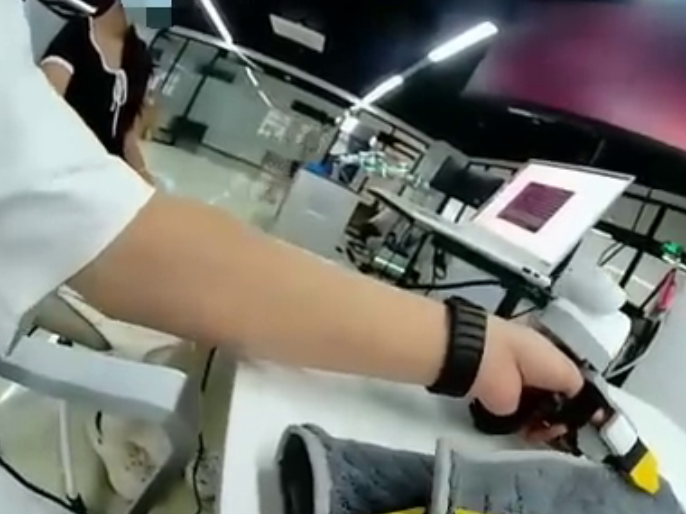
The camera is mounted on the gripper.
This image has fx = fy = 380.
In this image, the depth of point 560,58 is roughly 624 mm.
Along the camera's viewing axis, point 253,130 is 5765 mm out.
The depth of point 416,311 is 231 mm.
The vector from point 679,186 to point 560,58 has a length of 3440 mm.
Going straight from point 253,130 to point 244,453 covers 6168 mm.
In the comparison between point 614,260 and point 679,186, the closer to the camera is point 679,186.
The camera is separated from point 177,309 by 204 mm.
